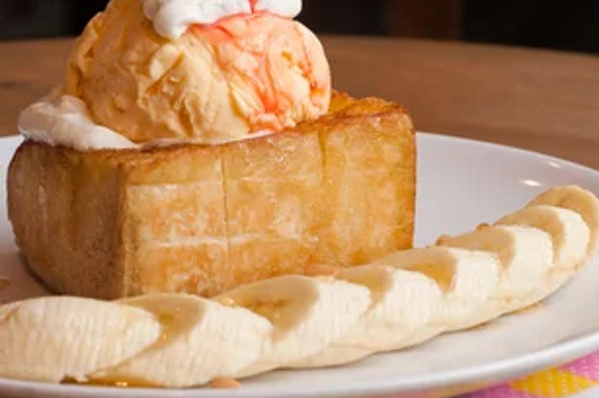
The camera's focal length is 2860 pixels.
Camera-to-scoop of ice cream near (198, 75) range in millimetres? Leave out the unit.
697
what depth is the spot at (133, 160) at
Answer in millimetres. Leave out the unit.
685
please estimate depth for the spot at (549, 270)
Answer in millimetres. Leave out the unit.
687
camera to the spot at (461, 281) distance pls
Answer in millimetres. Leave out the unit.
659
What distance separates the spot at (0, 238) from the camera in millimetres? Leave out the unit.
743
